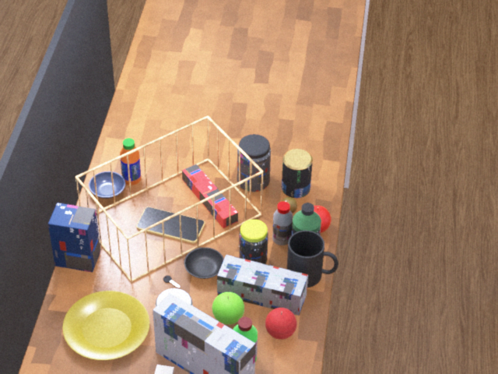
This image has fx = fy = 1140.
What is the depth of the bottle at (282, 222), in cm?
282.0
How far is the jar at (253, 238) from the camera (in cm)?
272.5
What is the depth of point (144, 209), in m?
2.84
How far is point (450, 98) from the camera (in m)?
4.43
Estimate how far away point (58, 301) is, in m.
2.64
